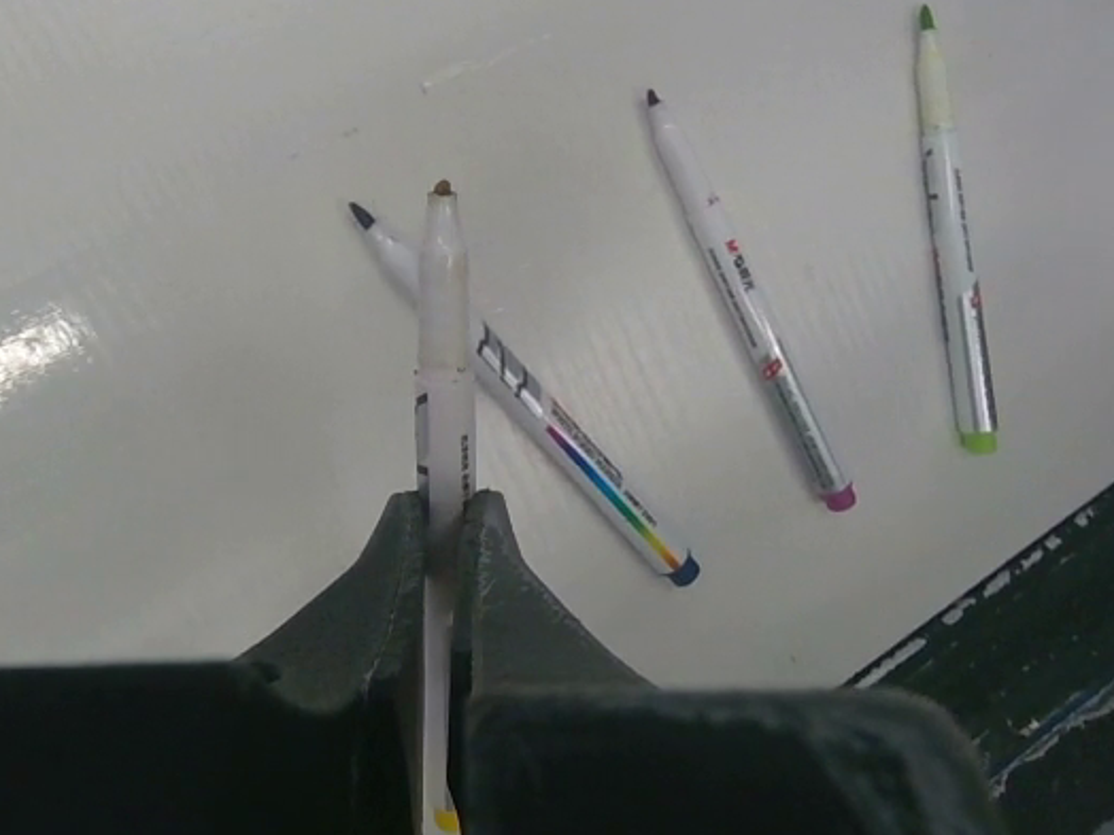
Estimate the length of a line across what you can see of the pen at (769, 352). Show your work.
Physical size: about 13.2 cm
Edge pixels: (646, 91), (842, 508)
Size in pixels = sqrt((842 - 646)^2 + (508 - 91)^2) = 461 px
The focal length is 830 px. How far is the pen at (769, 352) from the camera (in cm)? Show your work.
Distance = focal length * physical size / size in pixels = 830 * 13.2 / 461 = 23.8 cm
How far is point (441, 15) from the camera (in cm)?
19.6
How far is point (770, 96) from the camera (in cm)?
22.5
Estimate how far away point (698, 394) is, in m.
0.229
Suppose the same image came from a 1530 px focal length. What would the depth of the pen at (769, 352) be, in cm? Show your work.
Distance = focal length * physical size / size in pixels = 1530 * 13.2 / 461 = 43.8 cm
